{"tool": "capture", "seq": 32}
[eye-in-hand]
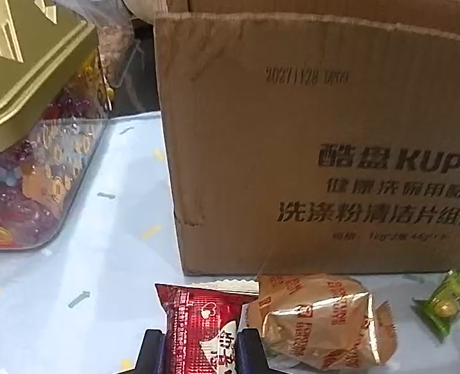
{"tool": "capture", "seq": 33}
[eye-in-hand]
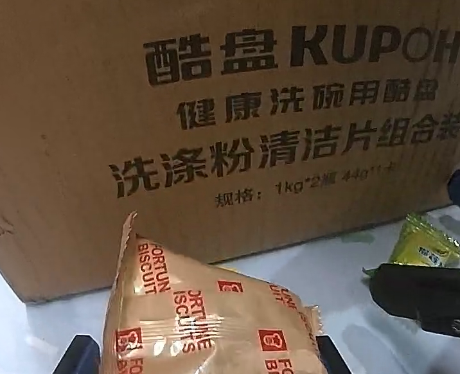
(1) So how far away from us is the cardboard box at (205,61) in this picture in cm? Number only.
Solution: 9.8
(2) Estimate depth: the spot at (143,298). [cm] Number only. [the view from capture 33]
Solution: 8.9
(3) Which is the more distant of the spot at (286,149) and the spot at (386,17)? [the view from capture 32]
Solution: spot at (386,17)
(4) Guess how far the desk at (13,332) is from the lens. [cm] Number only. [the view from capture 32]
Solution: 19.7
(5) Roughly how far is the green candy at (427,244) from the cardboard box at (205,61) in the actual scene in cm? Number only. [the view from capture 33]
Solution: 11.4
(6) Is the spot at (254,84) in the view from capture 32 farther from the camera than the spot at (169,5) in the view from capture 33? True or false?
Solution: True.
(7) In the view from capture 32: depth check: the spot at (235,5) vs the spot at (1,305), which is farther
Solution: spot at (235,5)
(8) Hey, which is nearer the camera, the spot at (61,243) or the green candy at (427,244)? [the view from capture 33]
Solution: spot at (61,243)
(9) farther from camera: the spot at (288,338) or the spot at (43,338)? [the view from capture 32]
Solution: spot at (43,338)
